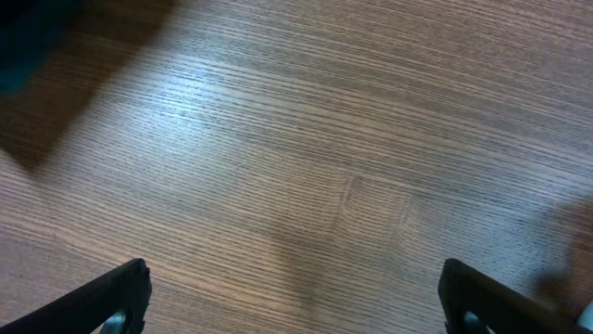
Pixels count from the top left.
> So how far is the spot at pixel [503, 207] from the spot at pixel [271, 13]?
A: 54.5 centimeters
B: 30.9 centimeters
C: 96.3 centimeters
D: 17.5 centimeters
D: 17.5 centimeters
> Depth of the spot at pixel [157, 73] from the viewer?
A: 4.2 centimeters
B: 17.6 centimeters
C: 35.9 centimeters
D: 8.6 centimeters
B: 17.6 centimeters
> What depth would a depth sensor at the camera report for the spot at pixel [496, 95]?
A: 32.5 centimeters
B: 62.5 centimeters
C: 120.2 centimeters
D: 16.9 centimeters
D: 16.9 centimeters
